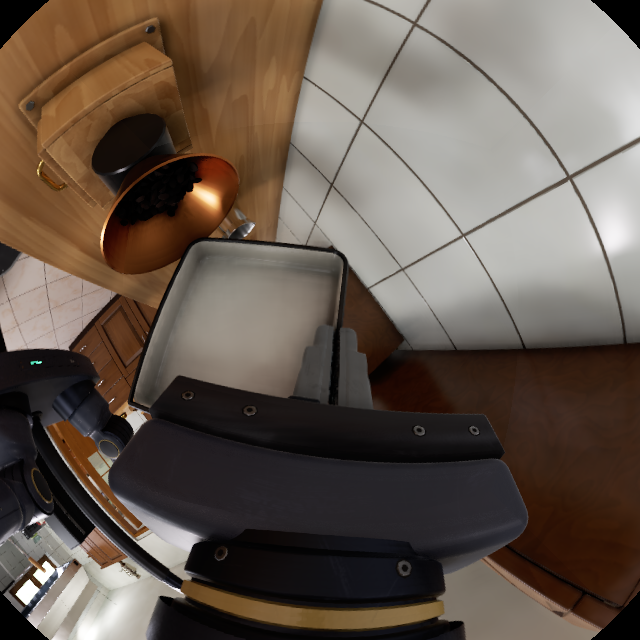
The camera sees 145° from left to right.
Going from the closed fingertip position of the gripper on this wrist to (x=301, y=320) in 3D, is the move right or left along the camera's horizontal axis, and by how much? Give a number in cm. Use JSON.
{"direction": "left", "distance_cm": 2.3}

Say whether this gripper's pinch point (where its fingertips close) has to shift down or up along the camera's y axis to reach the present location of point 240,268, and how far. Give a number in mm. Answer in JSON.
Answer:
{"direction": "up", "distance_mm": 57}

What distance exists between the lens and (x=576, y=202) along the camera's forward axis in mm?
152

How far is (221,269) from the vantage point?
20.3cm

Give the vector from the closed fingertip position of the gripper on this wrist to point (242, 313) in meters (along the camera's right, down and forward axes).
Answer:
(-0.068, -0.018, 0.023)

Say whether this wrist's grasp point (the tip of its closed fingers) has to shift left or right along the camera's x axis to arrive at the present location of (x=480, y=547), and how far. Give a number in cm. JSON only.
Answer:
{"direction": "right", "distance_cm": 2.8}

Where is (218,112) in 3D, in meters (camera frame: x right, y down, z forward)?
(-0.166, -0.339, 0.291)

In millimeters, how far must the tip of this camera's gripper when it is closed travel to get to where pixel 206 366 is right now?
93

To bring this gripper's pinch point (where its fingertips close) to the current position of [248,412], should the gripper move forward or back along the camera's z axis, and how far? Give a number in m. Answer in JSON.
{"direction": "back", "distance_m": 0.096}

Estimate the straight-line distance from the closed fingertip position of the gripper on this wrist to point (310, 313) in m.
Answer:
0.035

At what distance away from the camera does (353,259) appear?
2.232 feet

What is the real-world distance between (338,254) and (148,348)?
0.507ft

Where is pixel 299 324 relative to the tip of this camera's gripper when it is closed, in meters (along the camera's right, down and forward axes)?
(-0.025, -0.010, 0.021)

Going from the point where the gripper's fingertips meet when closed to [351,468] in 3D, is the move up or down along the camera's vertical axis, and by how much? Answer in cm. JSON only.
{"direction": "down", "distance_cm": 2.3}

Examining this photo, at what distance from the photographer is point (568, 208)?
0.542 feet

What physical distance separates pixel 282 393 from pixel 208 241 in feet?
0.443

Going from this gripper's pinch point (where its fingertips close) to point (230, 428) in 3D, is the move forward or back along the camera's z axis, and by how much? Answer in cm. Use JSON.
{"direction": "back", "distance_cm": 10.2}

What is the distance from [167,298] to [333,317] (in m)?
0.126

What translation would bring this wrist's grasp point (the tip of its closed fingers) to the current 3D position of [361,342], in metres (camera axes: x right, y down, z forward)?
(0.108, 0.050, 0.542)

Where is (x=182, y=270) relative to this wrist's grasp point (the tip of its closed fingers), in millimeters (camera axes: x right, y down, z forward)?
(-119, -52, 15)
